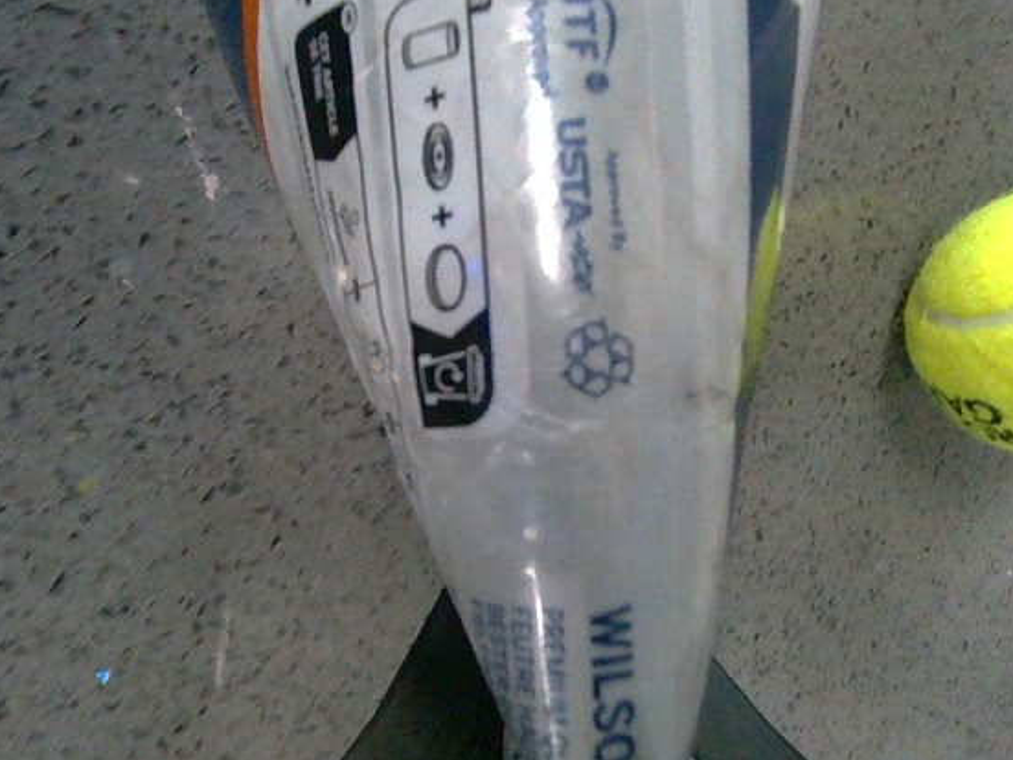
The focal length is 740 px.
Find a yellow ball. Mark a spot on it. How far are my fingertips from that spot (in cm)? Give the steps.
Where the fingertips would meet: pixel (519, 556), depth ≈ 10.0 cm
Yellow ball: pixel (978, 304), depth ≈ 17.2 cm
Ahead = object depth − fingertip depth = 17.2 − 10.0 = 7.2 cm
Right of the fingertips ≈ 11.5 cm
Down from the fingertips ≈ -4.3 cm
Distance = √(ahead² + right² + down²) = √(7.2² + 11.5² + (-4.3)²) = 14.2 cm
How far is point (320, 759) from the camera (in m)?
0.157
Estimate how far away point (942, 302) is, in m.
0.180
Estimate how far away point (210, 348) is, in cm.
13.5
